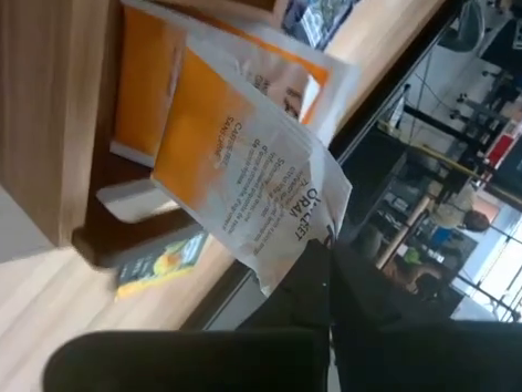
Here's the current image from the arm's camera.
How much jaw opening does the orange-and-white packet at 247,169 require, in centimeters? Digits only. 5.8
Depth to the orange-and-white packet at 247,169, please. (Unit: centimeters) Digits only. 10.4
